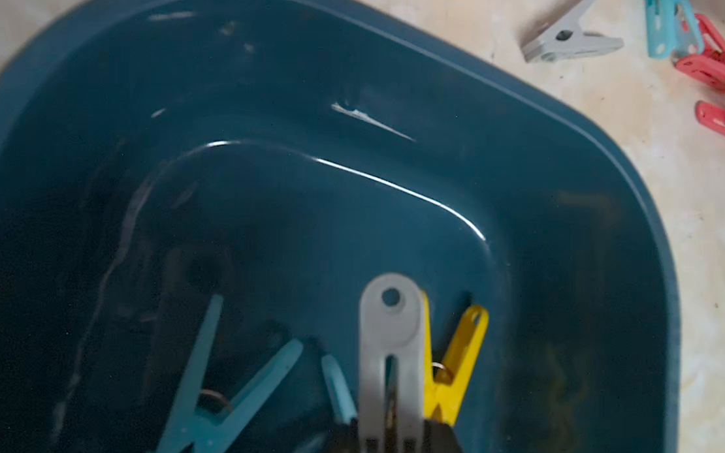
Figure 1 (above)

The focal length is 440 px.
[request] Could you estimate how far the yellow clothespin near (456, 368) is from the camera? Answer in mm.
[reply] 155
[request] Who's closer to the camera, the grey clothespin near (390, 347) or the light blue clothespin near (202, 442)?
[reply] grey clothespin
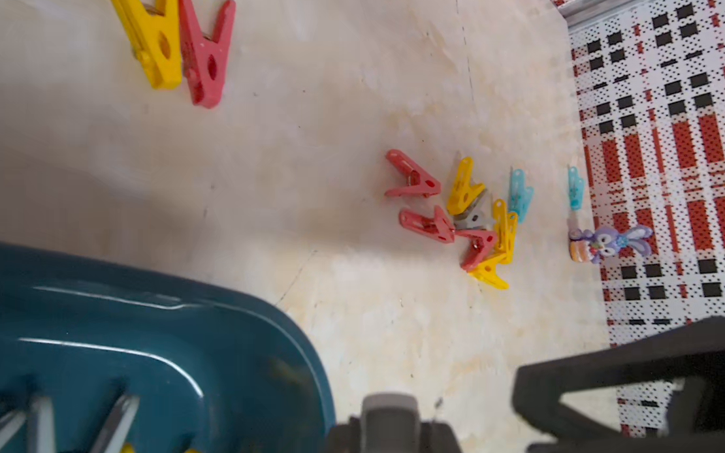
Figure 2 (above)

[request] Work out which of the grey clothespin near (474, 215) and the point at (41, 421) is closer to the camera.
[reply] point at (41, 421)
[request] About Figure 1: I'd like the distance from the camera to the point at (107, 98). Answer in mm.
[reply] 94
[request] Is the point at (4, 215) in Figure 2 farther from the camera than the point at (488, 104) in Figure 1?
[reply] yes
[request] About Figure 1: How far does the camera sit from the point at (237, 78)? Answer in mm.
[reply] 116
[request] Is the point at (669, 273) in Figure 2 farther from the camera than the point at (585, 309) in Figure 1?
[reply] yes
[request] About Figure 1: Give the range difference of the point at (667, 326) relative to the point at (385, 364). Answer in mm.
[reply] 36
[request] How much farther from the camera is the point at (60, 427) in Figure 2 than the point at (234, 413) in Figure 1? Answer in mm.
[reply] 26
